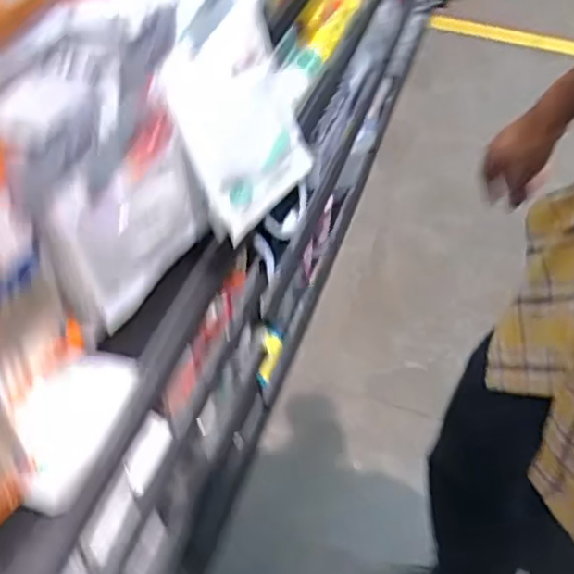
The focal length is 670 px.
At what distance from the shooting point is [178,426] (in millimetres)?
868

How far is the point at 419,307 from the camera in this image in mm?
1734

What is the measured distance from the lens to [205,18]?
2.160 ft

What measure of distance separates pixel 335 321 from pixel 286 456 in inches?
14.93

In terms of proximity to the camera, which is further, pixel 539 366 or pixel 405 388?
pixel 405 388

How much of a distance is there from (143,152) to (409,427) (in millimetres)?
1033

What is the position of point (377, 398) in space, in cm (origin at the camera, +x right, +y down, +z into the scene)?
(20.9, 25.8, 154.7)

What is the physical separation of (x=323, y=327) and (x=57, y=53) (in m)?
1.168

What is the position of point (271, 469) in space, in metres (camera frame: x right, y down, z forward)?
(-0.031, 0.385, 1.417)

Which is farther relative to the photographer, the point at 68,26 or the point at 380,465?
the point at 380,465

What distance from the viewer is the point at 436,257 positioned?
182.9 centimetres

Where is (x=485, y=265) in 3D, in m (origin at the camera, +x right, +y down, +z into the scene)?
(0.541, -0.059, 1.821)

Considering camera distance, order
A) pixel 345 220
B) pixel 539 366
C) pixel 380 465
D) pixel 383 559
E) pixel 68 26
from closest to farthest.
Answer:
pixel 68 26, pixel 539 366, pixel 383 559, pixel 380 465, pixel 345 220

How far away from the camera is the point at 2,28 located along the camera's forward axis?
1.640 ft

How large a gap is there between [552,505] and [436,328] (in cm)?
112.1

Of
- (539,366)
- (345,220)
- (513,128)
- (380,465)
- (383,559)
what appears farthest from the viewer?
(345,220)

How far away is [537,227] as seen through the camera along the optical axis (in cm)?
63.8

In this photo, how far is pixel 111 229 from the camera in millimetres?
661

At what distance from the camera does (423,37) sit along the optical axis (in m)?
2.558

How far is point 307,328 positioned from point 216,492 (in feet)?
1.532

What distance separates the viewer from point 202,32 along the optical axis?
26.26 inches

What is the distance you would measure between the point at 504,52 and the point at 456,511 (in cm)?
218.1

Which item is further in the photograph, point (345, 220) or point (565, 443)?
point (345, 220)
